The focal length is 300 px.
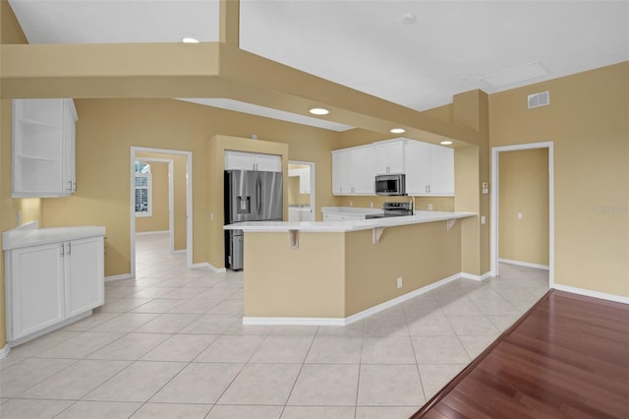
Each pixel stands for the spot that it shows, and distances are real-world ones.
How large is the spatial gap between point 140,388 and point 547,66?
5.39 metres

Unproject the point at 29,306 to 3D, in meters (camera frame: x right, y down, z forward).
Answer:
(-2.52, 0.86, 2.66)

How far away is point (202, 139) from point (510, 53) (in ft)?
15.7

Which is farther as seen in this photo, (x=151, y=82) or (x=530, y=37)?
(x=530, y=37)

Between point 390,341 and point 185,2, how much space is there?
11.3ft

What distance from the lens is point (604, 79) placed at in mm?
3752

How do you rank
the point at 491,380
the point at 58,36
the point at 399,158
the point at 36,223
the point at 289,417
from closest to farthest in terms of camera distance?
the point at 289,417, the point at 491,380, the point at 58,36, the point at 36,223, the point at 399,158

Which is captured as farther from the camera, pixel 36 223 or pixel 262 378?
pixel 36 223

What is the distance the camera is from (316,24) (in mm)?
2873

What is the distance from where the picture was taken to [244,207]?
5227 mm

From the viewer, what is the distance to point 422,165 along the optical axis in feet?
17.7

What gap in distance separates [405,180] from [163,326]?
4.49m

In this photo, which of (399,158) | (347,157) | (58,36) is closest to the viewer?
(58,36)

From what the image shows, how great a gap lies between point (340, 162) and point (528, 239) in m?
4.04

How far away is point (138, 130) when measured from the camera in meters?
4.89

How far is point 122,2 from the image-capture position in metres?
2.56

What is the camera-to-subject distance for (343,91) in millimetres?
2670

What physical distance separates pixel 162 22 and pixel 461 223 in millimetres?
4769

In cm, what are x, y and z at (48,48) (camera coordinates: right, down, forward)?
(-168, -102, 190)

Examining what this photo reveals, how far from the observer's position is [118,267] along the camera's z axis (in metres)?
4.75

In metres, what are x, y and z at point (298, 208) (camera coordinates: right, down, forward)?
(-0.44, -0.04, 8.12)

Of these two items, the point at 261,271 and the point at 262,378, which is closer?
the point at 262,378

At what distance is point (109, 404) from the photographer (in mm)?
1898
